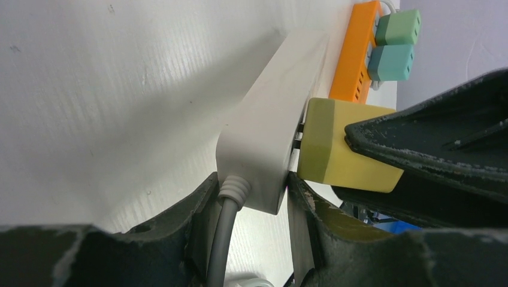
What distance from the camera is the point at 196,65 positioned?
165 mm

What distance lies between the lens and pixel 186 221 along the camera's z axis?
7.8cm

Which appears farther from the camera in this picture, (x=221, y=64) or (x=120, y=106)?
(x=221, y=64)

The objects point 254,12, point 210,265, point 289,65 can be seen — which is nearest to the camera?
point 210,265

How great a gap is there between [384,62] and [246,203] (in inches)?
11.18

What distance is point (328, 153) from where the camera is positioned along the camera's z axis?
11.2 cm

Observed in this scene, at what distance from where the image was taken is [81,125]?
118 mm

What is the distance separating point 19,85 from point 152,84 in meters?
0.056

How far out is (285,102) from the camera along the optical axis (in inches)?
5.21

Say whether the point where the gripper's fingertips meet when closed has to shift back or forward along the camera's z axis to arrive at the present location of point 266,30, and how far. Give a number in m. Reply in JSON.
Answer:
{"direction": "forward", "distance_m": 0.066}

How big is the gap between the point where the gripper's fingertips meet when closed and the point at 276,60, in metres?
0.075

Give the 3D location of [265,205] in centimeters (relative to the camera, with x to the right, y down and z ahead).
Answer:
(0.4, 2.9, 12.5)

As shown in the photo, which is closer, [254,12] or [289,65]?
[289,65]

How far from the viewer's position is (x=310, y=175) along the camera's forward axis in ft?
0.397

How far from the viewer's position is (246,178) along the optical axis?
119 mm

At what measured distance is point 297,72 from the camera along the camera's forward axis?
15.6cm

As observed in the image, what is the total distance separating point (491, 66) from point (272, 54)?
0.621 meters

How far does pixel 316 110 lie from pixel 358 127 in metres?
0.025

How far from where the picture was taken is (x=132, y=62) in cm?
13.4

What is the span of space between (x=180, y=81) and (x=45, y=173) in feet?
0.270

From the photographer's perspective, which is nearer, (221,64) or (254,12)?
(221,64)

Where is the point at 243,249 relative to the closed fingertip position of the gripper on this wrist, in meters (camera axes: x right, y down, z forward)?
(-0.011, 0.072, 0.075)

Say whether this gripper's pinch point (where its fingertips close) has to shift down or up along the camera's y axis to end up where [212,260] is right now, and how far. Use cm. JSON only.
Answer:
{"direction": "down", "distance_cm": 2.5}

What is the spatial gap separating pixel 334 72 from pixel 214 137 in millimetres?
210

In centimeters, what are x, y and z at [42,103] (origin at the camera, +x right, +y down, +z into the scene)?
(-9.0, -1.7, 10.7)

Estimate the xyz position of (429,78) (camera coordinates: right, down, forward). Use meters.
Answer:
(0.434, -0.167, 0.650)

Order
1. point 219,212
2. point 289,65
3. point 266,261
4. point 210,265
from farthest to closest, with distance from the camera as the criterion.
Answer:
point 266,261 > point 289,65 > point 219,212 > point 210,265
